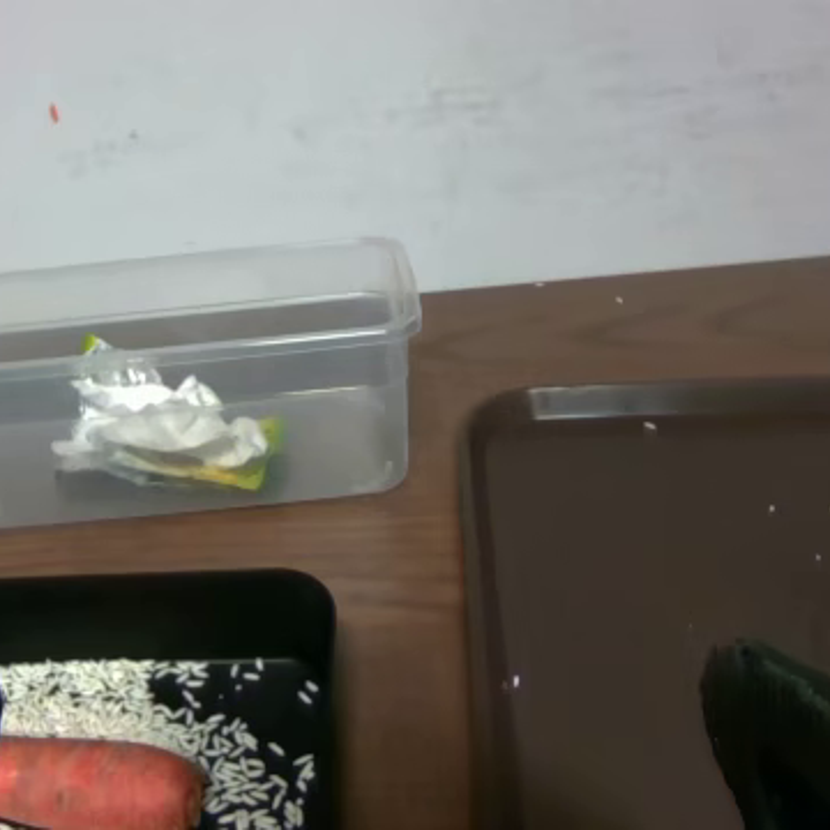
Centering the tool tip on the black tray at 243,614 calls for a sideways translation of 43 millimeters to the left.
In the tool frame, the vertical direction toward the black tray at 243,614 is down.
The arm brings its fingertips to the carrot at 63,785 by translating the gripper 91 millimeters to the left, 137 millimeters down and 90 millimeters forward.
